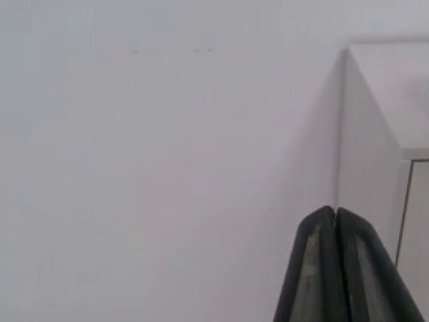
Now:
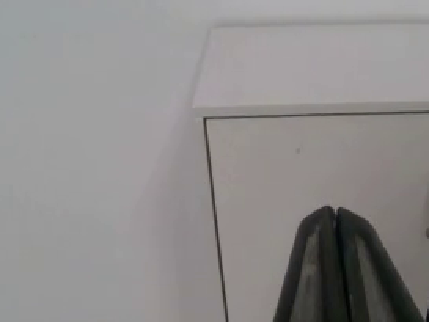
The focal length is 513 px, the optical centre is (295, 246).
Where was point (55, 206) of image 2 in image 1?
[148, 234]
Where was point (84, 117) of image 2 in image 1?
[192, 137]
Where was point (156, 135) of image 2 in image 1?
[269, 158]
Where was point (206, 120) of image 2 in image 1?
[414, 162]
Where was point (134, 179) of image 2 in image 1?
[238, 206]
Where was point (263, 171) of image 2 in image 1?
out of view
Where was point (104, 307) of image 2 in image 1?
out of view
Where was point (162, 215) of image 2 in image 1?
[263, 244]
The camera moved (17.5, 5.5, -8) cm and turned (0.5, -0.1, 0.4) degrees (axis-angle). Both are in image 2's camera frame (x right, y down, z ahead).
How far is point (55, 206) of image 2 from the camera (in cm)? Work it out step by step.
In image 1: (148, 234)
Lens distortion: small
Without the rotation = (148, 234) rotated by (-0.5, 0.1, -0.4) degrees = (149, 240)
Shift in x = 149 - 55 = 94 px
Pixels from centre = 149 - 295 = -146 px
Depth = (focal length * move right - pixels from centre * move ahead) / shift = (513 * 17.5 - (-146) * (-8)) / 94 = (8977.5 - 1168) / 94 = 7809.5 / 94 = 83.1 cm
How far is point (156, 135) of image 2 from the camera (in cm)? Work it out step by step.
In image 1: (269, 158)
Lens distortion: small
Without the rotation = (269, 158) rotated by (-0.5, 0.1, -0.4) degrees = (269, 163)
Shift in x = 269 - 156 = 113 px
Pixels from centre = 269 - 295 = -26 px
Depth = (focal length * move right - pixels from centre * move ahead) / shift = (513 * 17.5 - (-26) * (-8)) / 113 = (8977.5 - 208) / 113 = 8769.5 / 113 = 77.6 cm
